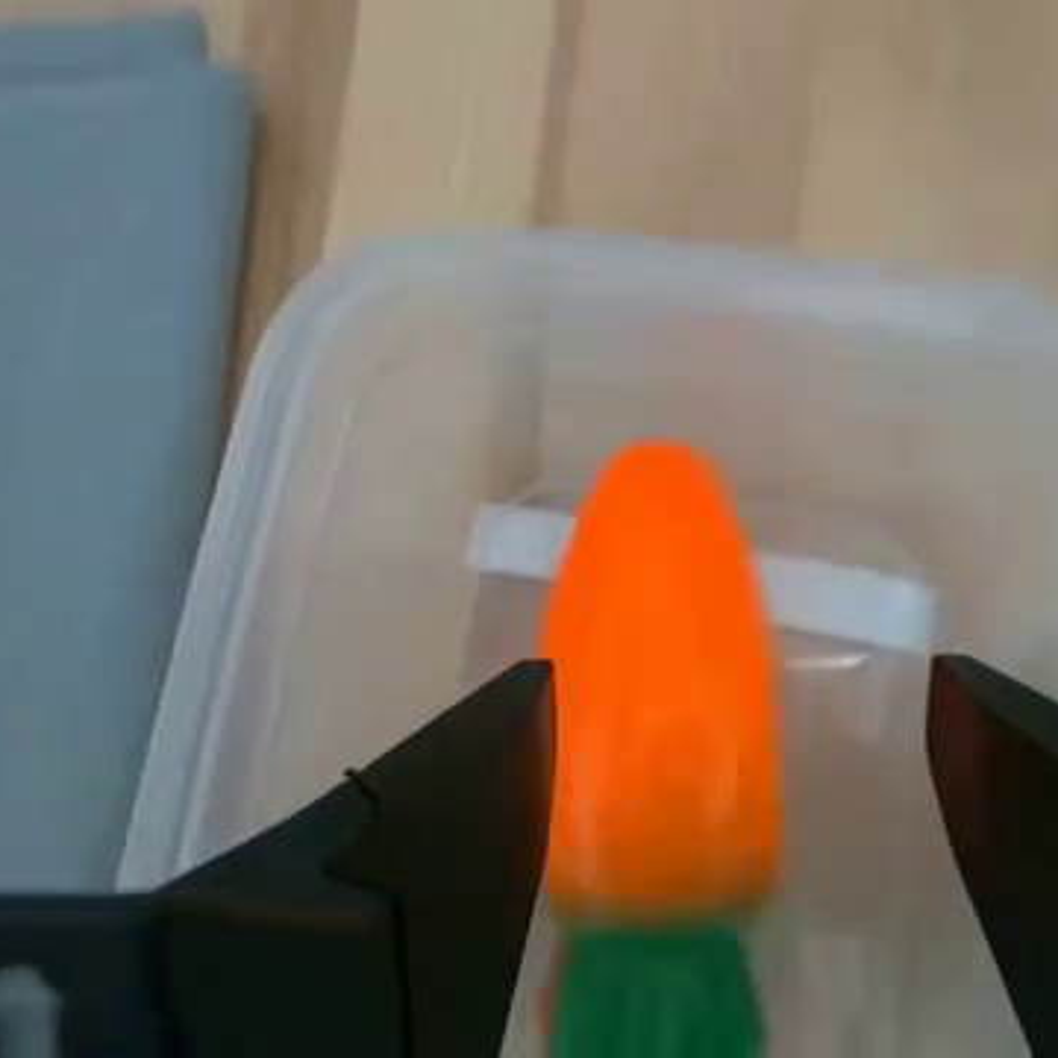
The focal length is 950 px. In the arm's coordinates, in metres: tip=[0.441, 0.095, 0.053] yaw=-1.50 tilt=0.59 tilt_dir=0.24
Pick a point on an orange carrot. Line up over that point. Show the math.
Orange carrot: at (659, 706)
Going straight down, the gripper lands at: (741, 697)
Gap right in the picture ≈ -0.010 m
Gap up in the picture ≈ -0.001 m
Picture right, in the arm's axes = (cos(yaw), sin(yaw)) = (cos(-1.50), sin(-1.50)) = (0.071, -0.997)
Picture up, in the arm's axes = (-sin(yaw), cos(yaw)) = (0.997, 0.071)
Move = gap right · picture right + gap up · picture up = -0.010 · (0.071, -0.997) + (-0.001) · (0.997, 0.071) = (-0.002, 0.010) m
Goal = tip + move = (0.441, 0.095) + (-0.002, 0.010) = (0.439, 0.105) m
Length of the move = √((-0.002)² + 0.010²) = 0.010 m
Lined up to begin with (within 0.02 m)? 0.010 < 0.02, so yes
